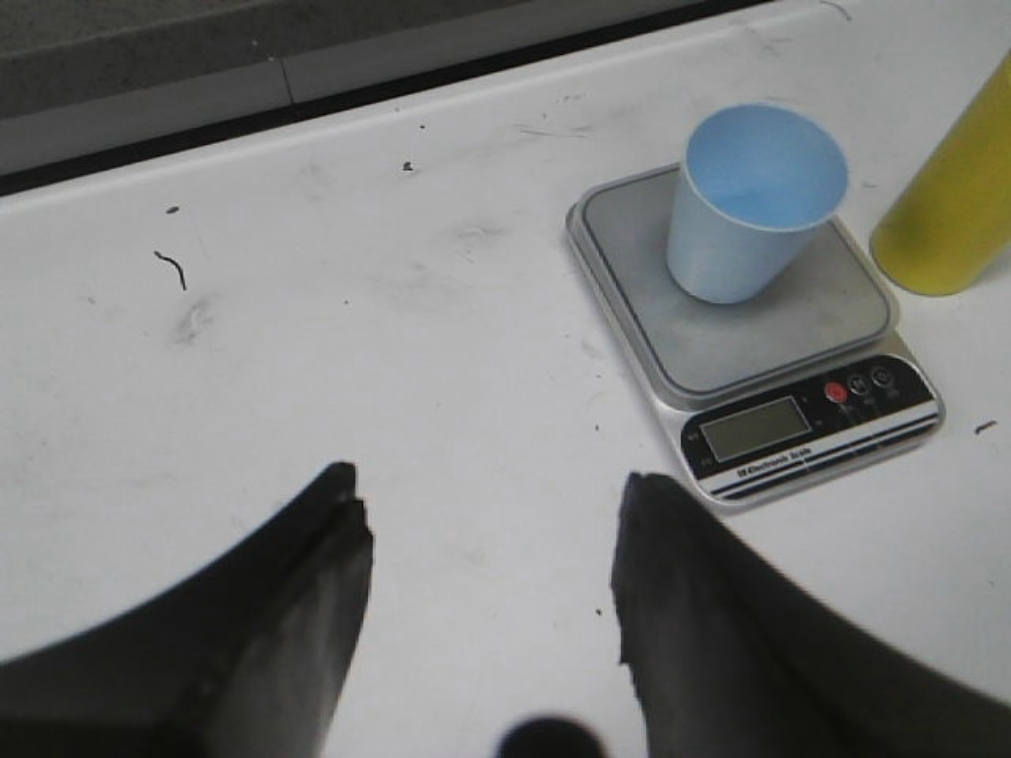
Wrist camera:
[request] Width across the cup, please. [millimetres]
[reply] ~70 mm
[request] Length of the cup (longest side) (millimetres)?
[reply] ~100 mm
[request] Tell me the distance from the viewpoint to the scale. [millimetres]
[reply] ~412 mm
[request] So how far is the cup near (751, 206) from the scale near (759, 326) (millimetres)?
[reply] ~64 mm
